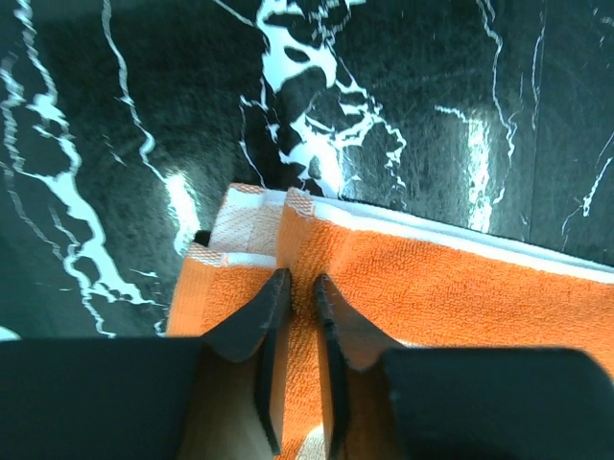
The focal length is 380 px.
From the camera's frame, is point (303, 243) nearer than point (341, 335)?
No

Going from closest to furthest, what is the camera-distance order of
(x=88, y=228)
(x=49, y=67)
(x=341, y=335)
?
(x=341, y=335)
(x=49, y=67)
(x=88, y=228)

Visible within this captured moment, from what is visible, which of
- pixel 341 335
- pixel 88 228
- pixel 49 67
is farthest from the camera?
pixel 88 228

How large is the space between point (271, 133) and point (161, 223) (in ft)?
0.193

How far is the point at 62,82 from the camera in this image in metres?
0.133

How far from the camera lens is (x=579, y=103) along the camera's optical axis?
0.507ft

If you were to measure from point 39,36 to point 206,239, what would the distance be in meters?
0.091

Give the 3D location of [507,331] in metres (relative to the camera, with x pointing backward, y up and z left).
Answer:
(-0.171, -0.045, -0.091)

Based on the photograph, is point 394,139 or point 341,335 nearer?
point 341,335

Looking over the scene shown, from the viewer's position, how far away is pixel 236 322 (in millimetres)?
91

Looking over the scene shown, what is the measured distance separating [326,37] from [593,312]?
0.171 m

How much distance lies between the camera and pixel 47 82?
0.133m

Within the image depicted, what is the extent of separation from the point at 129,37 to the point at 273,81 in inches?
2.06

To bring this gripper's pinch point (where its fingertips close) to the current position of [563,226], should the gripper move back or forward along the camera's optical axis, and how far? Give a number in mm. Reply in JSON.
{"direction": "forward", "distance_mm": 25}

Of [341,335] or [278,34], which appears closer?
[341,335]

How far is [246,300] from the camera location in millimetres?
151

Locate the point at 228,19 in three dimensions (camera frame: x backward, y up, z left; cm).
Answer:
(-13.2, 7.6, 2.8)

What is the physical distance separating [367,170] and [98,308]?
0.436 feet

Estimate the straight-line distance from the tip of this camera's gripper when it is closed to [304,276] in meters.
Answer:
0.007

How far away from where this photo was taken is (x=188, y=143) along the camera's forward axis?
145 millimetres

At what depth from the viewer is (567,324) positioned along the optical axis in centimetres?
17.2

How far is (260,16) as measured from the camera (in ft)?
0.434

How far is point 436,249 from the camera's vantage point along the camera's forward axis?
6.26 inches

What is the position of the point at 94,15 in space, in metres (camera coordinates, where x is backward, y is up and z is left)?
(-0.127, 0.075, 0.074)

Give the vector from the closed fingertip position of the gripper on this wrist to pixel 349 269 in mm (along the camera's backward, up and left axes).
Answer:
(-6, 4, -19)

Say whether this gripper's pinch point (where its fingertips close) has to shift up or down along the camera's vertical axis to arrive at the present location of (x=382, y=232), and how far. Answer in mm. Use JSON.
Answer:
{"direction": "up", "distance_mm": 20}

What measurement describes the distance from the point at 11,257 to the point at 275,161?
117mm
